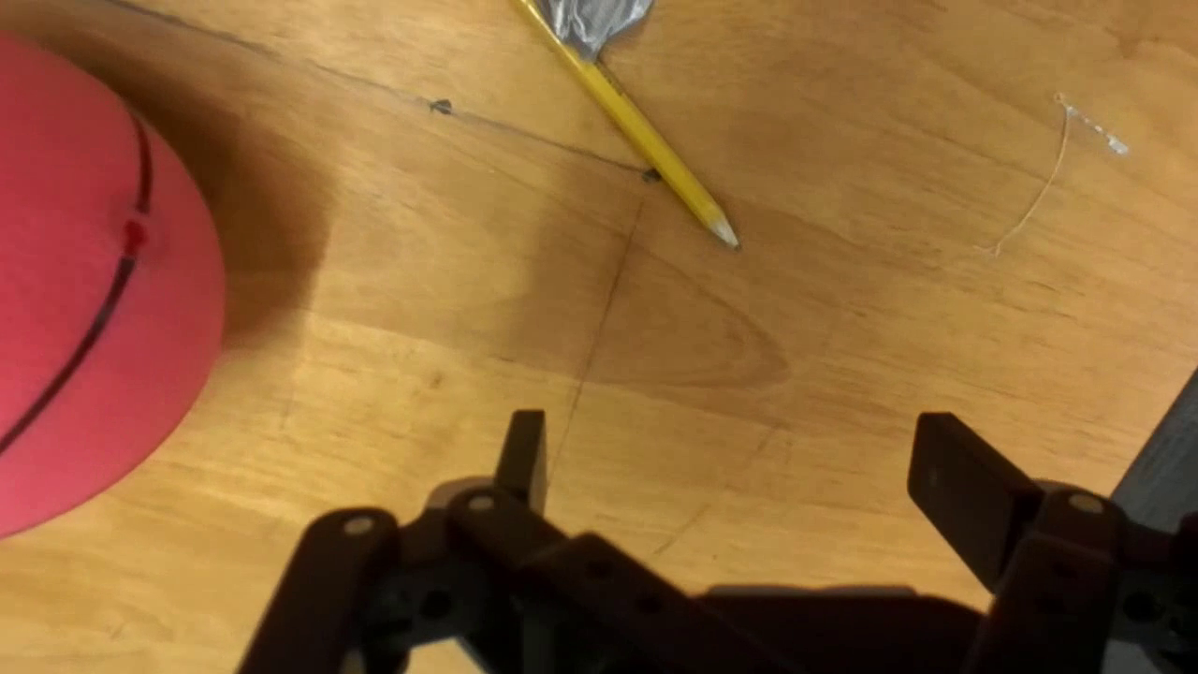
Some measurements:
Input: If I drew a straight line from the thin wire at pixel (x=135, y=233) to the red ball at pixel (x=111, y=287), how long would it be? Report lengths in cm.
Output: 1.3 centimetres.
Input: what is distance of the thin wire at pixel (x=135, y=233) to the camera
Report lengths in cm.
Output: 14.3 centimetres.
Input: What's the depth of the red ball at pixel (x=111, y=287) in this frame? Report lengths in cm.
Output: 13.8 centimetres.
